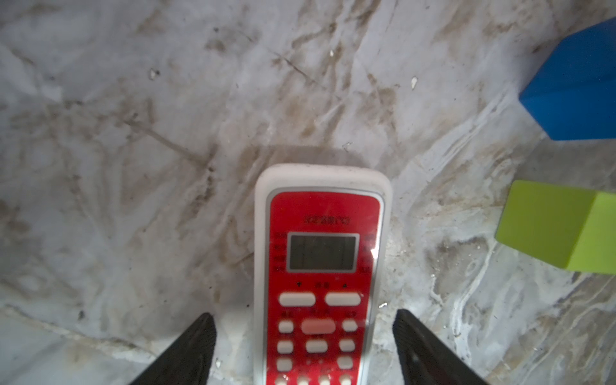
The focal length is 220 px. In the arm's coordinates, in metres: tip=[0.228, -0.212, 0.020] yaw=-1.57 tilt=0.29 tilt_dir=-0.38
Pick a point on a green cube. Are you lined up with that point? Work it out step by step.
Green cube: pixel (557, 221)
Going straight down, the gripper lands at: (301, 327)
Error right in the image ≈ 0.103 m
Error up in the image ≈ 0.044 m
Image right, in the arm's axes = (cos(yaw), sin(yaw)) = (cos(-1.57), sin(-1.57)) = (0.001, -1.000)
Image up, in the arm's axes = (-sin(yaw), cos(yaw)) = (1.000, 0.001)
Move = error right * image right + error up * image up = 0.103 * (0.001, -1.000) + 0.044 * (1.000, 0.001) = (0.044, -0.103) m
Goal = tip + move = (0.228, -0.212) + (0.044, -0.103) = (0.272, -0.315) m
Length of the move = sqrt(0.044^2 + (-0.103)^2) = 0.112 m
Lined up (within 0.02 m)? 0.112 >= 0.02, so no
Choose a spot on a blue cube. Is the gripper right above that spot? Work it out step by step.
Blue cube: pixel (559, 94)
Going straight down, the gripper lands at: (301, 327)
Error right in the image ≈ 0.101 m
Error up in the image ≈ 0.090 m
Image right, in the arm's axes = (cos(yaw), sin(yaw)) = (cos(-1.57), sin(-1.57)) = (0.001, -1.000)
Image up, in the arm's axes = (-sin(yaw), cos(yaw)) = (1.000, 0.001)
Move = error right * image right + error up * image up = 0.101 * (0.001, -1.000) + 0.090 * (1.000, 0.001) = (0.090, -0.101) m
Goal = tip + move = (0.228, -0.212) + (0.090, -0.101) = (0.318, -0.313) m
Length of the move = sqrt(0.090^2 + (-0.101)^2) = 0.135 m
Lined up (within 0.02 m)? 0.135 >= 0.02, so no
